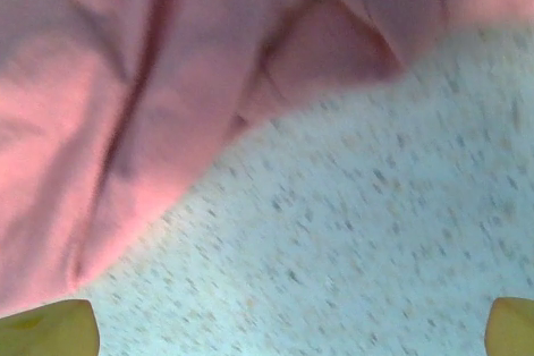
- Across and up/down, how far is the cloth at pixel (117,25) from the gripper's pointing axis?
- left: 3.1 inches, up: 1.4 inches
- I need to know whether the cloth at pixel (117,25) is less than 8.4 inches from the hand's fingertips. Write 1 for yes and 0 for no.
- 1
